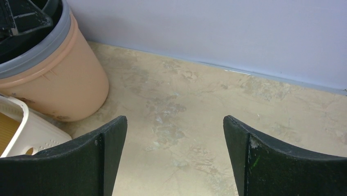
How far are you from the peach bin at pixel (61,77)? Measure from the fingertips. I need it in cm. About 31.9 centimetres from the peach bin at pixel (61,77).
